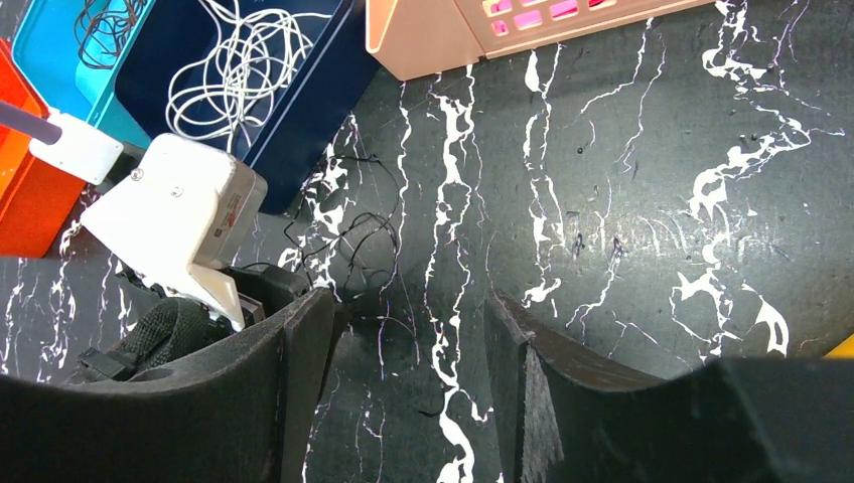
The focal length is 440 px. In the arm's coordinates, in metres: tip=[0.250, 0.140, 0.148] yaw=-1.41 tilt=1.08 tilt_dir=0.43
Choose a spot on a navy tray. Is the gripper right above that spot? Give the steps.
Navy tray: pixel (176, 39)
Spot straight below the gripper: (509, 302)
Gap right in the image ~ -0.281 m
Gap up in the image ~ 0.233 m
Image right, in the arm's axes = (cos(yaw), sin(yaw)) = (cos(-1.41), sin(-1.41)) = (0.160, -0.987)
Image up, in the arm's axes = (-sin(yaw), cos(yaw)) = (0.987, 0.160)
Move = gap right * image right + gap up * image up = -0.281 * (0.160, -0.987) + 0.233 * (0.987, 0.160) = (0.185, 0.315) m
Target = tip + move = (0.250, 0.140) + (0.185, 0.315) = (0.435, 0.455) m
Length of the move = sqrt(0.185**2 + 0.315**2) = 0.365 m
Lined up (within 0.02 m)? 0.365 >= 0.02, so no
